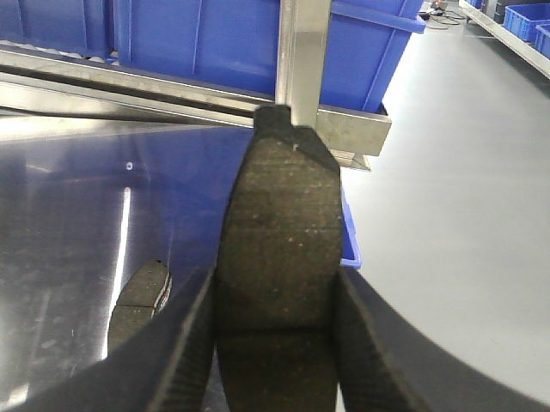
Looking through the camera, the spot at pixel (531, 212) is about 177 centimeters away.
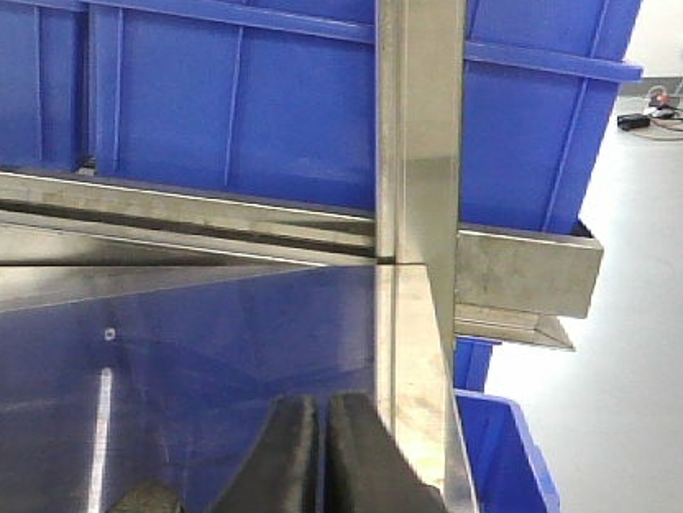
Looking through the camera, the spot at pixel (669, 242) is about 275 centimeters away.
